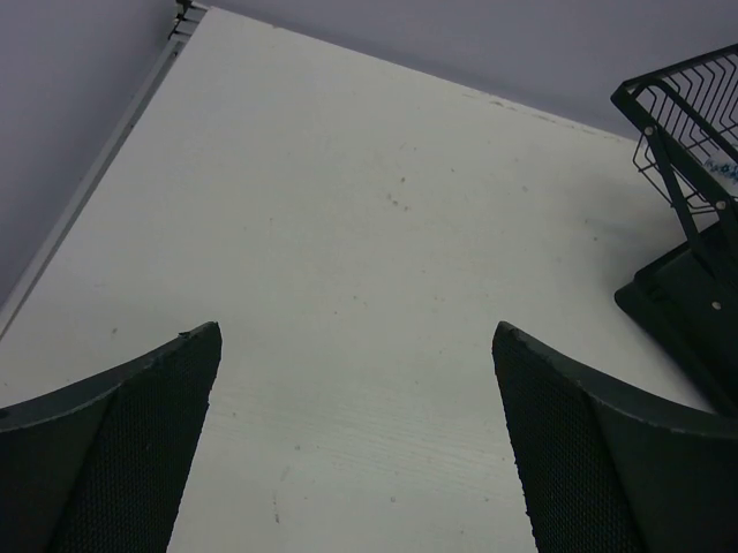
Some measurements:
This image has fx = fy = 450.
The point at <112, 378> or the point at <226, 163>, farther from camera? point at <226, 163>
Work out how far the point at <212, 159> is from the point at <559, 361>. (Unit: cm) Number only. 47.5
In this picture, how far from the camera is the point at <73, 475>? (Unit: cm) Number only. 7.4
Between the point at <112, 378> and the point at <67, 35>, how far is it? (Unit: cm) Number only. 48.3
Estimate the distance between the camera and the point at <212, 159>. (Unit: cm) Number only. 49.5
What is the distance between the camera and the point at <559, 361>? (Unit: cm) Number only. 10.5
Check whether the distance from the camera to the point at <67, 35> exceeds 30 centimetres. Yes
